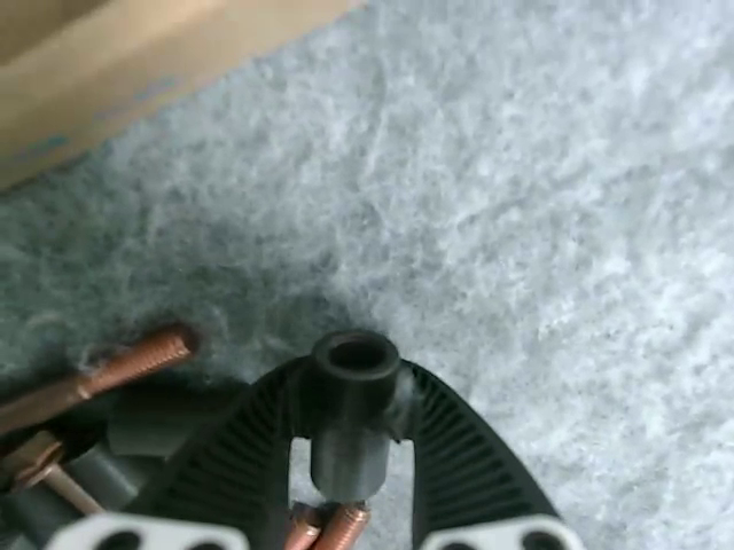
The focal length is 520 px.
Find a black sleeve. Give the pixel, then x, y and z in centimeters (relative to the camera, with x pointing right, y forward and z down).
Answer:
[343, 447], at (-0.8, 10.8, 3.6)

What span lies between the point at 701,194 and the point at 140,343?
0.132 m

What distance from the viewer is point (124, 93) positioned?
0.274 feet

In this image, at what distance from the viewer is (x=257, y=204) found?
116 millimetres

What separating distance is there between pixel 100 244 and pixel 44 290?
0.020m

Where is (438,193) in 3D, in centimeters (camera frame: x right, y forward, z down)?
(1.3, 11.2, -1.8)

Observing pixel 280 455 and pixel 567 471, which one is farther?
pixel 567 471

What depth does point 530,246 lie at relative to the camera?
115 millimetres

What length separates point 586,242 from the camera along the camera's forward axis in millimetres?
114

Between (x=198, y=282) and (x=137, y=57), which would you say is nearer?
(x=137, y=57)

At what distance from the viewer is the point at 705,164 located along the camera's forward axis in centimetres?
10.6

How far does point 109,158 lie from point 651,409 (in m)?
0.142

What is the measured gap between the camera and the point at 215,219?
118mm

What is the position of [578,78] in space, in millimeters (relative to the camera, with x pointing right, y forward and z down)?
(39, 102, -39)

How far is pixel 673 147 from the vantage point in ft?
0.346

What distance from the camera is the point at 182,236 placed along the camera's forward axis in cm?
12.0

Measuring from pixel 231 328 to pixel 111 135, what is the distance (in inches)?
2.00

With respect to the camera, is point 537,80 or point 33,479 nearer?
point 537,80
